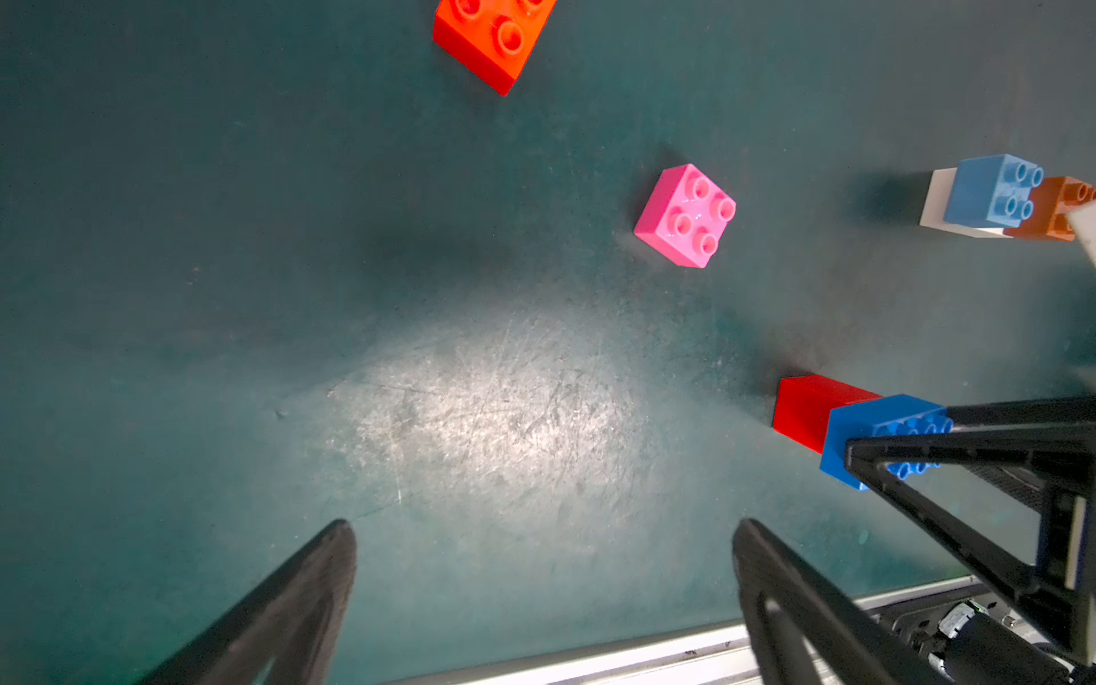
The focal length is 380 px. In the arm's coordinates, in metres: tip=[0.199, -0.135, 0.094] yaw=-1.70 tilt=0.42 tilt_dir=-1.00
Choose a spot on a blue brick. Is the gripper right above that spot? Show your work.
Blue brick: pixel (995, 181)
Where the gripper would land: (483, 416)
Gap right in the picture ≈ 0.268 m
Gap up in the picture ≈ 0.100 m
Picture right, in the arm's axes = (cos(yaw), sin(yaw)) = (cos(-1.70), sin(-1.70)) = (-0.129, -0.992)
Picture up, in the arm's axes = (-sin(yaw), cos(yaw)) = (0.992, -0.129)
Move = gap right · picture right + gap up · picture up = 0.268 · (-0.129, -0.992) + 0.100 · (0.992, -0.129) = (0.065, -0.279) m
Goal = tip + move = (0.199, -0.135) + (0.065, -0.279) = (0.264, -0.414) m
Distance to move = √(0.065² + (-0.279)²) = 0.286 m
Lined up (within 0.02 m)? 0.286 ≥ 0.02, so no
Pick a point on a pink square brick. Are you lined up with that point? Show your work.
Pink square brick: pixel (690, 210)
Where the gripper would land: (483, 416)
Gap right in the picture ≈ 0.090 m
Gap up in the picture ≈ 0.084 m
Picture right, in the arm's axes = (cos(yaw), sin(yaw)) = (cos(-1.70), sin(-1.70)) = (-0.129, -0.992)
Picture up, in the arm's axes = (-sin(yaw), cos(yaw)) = (0.992, -0.129)
Move = gap right · picture right + gap up · picture up = 0.090 · (-0.129, -0.992) + 0.084 · (0.992, -0.129) = (0.072, -0.100) m
Goal = tip + move = (0.199, -0.135) + (0.072, -0.100) = (0.271, -0.235) m
Distance to move = √(0.072² + (-0.100)²) = 0.123 m
Lined up (within 0.02 m)? 0.123 ≥ 0.02, so no
